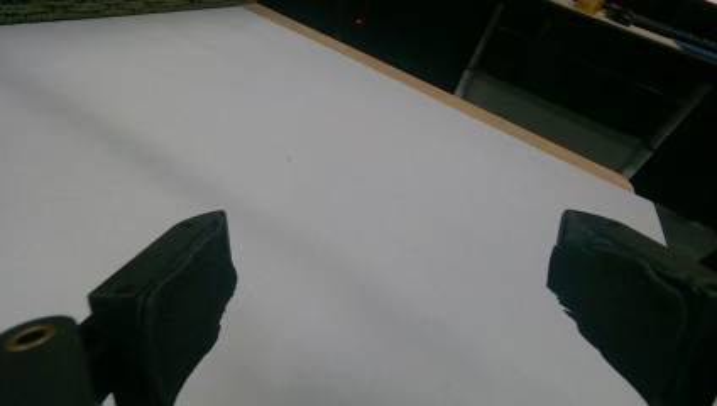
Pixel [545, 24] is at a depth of 142.8 centimetres.
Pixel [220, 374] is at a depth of 14.1 centimetres.
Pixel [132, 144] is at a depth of 22.5 centimetres.
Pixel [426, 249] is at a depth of 22.7 centimetres.
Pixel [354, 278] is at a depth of 19.5 centimetres.
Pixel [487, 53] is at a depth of 154.5 centimetres.
